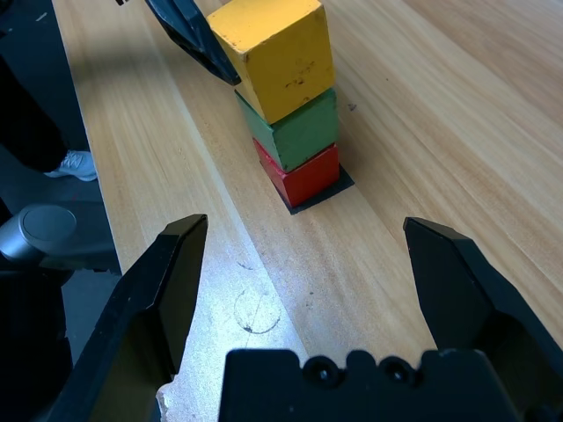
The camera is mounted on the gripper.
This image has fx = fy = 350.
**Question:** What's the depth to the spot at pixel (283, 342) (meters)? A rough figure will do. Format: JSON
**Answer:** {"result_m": 0.20}

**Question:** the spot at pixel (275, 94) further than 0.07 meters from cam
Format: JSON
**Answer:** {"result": true}

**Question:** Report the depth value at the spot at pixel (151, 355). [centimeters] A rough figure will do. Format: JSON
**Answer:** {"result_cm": 8}

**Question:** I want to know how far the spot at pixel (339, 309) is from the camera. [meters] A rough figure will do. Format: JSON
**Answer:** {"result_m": 0.21}

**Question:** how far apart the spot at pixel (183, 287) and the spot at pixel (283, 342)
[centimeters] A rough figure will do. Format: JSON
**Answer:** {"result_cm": 12}

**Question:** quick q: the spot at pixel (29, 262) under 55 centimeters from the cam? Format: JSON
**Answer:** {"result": true}

